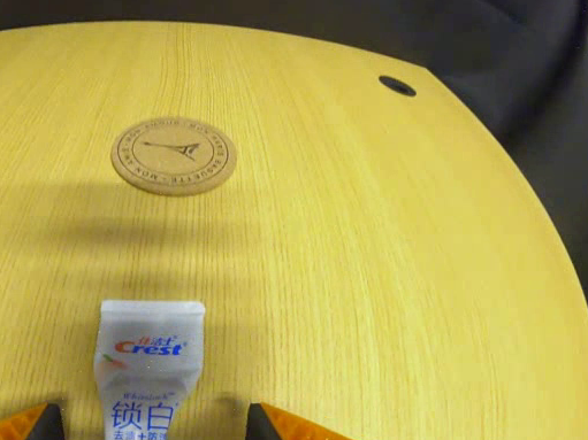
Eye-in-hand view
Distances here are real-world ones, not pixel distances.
[INFO] point-to-point distance the spot at pixel [54, 280]–the spot at pixel [331, 233]: 18 cm
[INFO] sensor-to-spot at pixel [331, 233] distance: 25 cm
[INFO] the spot at pixel [180, 433] depth: 14 cm
[INFO] the spot at pixel [54, 280] observed depth: 16 cm
[INFO] the spot at pixel [354, 131] depth (from camera): 35 cm
